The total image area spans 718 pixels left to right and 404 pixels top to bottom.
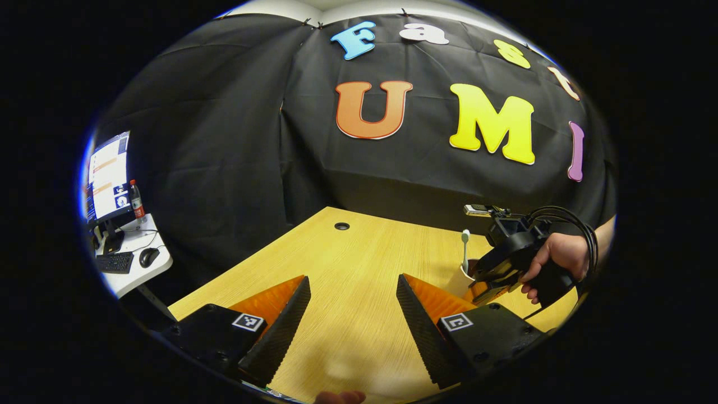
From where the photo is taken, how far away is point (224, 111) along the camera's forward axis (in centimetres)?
40.5

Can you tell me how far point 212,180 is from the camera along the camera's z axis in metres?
0.456

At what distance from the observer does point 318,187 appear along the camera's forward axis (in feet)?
2.351

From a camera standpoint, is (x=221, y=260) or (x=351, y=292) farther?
(x=221, y=260)

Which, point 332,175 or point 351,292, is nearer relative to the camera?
point 351,292

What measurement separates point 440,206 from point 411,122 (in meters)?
0.343

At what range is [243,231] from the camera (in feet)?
1.967

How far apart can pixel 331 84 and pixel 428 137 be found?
45.3cm

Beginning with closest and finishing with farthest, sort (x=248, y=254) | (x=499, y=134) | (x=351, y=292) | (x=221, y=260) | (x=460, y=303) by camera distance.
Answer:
(x=460, y=303)
(x=351, y=292)
(x=499, y=134)
(x=221, y=260)
(x=248, y=254)

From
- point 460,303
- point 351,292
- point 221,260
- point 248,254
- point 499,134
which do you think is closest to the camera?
point 460,303

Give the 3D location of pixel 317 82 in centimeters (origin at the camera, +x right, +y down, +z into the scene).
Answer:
(-16.8, -57.5, 55.0)

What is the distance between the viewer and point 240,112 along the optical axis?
1.505ft

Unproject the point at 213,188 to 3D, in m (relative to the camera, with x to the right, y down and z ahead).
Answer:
(-0.497, -0.074, 0.466)

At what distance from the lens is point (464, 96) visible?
1.384ft

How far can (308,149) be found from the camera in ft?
2.122

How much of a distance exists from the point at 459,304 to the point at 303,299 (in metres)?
0.113

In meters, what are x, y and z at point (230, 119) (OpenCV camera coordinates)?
(-0.450, -0.349, 0.438)

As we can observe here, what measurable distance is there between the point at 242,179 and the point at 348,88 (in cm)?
56.2

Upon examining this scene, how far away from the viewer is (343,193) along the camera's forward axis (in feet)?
2.246

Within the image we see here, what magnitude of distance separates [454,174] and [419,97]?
1.081 ft

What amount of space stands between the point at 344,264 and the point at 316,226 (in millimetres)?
201

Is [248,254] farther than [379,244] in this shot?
Yes

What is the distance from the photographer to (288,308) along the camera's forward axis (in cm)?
8.9
